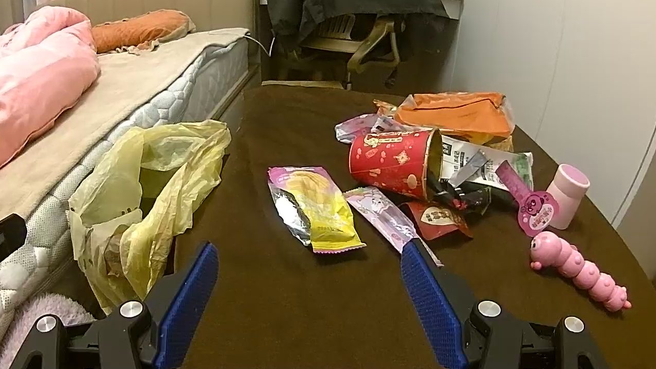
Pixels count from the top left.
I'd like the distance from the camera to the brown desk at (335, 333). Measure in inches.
7.6 in
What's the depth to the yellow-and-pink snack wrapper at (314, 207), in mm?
265 mm
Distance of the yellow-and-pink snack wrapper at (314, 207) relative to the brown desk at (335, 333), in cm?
10.7 cm
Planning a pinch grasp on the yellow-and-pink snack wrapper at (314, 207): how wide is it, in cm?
5.7 cm
